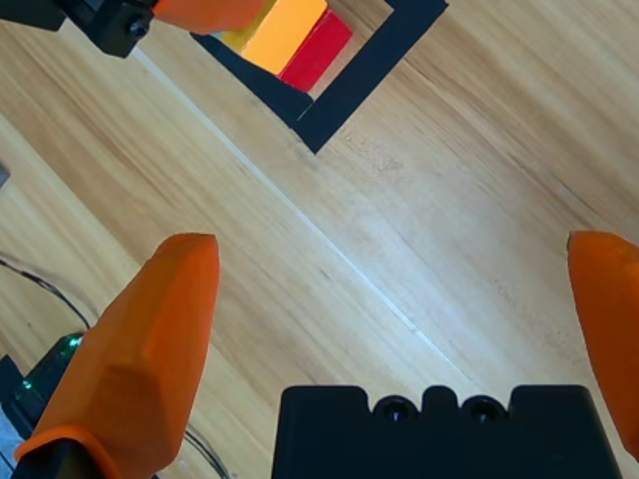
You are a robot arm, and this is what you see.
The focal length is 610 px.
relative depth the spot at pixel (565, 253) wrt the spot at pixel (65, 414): 19.8 cm.
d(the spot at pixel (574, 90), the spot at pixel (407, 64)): 8.3 cm.
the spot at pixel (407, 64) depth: 30.5 cm.
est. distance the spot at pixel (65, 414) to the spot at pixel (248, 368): 26.1 cm.
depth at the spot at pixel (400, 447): 7.5 cm.
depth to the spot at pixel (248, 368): 34.5 cm.
